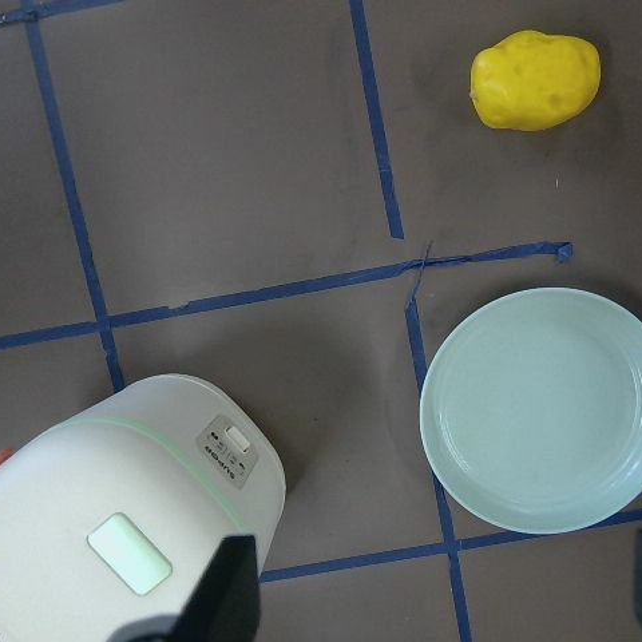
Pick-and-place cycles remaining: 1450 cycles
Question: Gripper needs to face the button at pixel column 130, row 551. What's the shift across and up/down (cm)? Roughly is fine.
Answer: Left: 15 cm and down: 8 cm.

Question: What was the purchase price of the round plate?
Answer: The photo cannot show that.

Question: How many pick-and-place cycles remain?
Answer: 1450 cycles

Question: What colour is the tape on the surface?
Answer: The tape is blue.

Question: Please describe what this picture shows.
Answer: A white appliance with a control panel, a round pale plate and a lumpy yellow object rest on a dark surface marked with strips of tape.

